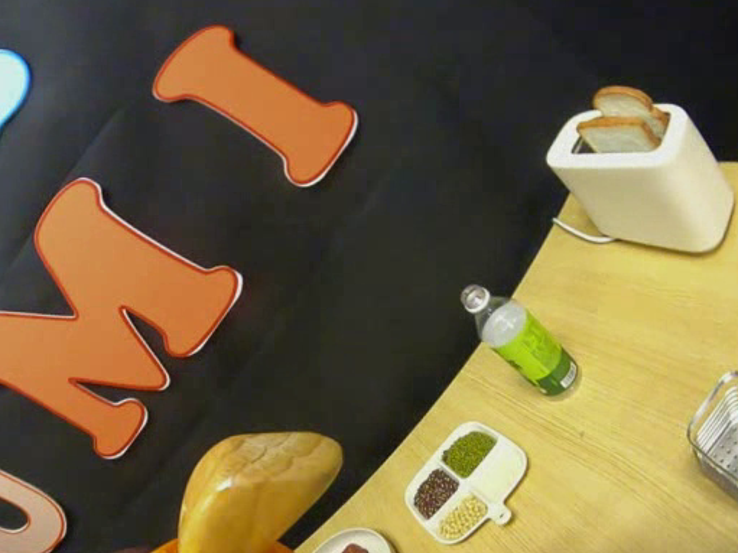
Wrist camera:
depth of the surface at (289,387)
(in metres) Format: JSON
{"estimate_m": 0.659}
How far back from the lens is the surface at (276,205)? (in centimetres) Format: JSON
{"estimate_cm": 62.9}
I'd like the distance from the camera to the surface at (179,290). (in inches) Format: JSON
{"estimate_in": 23.2}
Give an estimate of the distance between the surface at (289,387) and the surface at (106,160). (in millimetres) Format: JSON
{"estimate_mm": 457}
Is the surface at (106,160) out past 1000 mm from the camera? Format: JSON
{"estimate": false}
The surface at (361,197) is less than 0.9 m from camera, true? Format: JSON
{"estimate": true}
